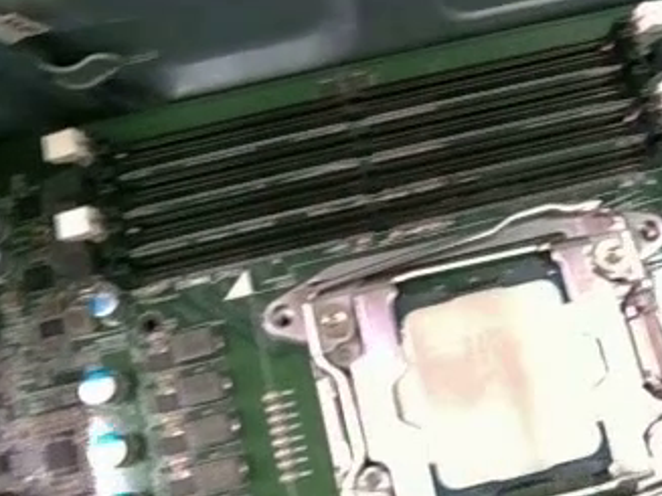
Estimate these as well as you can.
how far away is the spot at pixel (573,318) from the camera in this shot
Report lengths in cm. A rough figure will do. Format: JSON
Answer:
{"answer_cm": 19}
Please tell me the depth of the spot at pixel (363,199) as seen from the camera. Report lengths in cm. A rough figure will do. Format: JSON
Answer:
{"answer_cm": 20}
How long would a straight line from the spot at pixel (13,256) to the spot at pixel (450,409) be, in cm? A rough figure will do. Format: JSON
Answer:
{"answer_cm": 12}
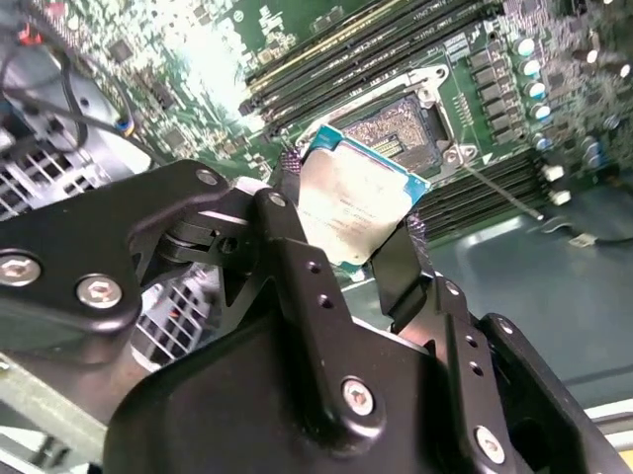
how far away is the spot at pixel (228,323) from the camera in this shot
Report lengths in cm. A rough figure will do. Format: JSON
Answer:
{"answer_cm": 10}
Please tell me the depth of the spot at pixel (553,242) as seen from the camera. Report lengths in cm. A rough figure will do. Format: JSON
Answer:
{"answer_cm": 25}
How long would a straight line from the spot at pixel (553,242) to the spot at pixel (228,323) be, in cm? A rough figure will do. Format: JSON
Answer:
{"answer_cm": 23}
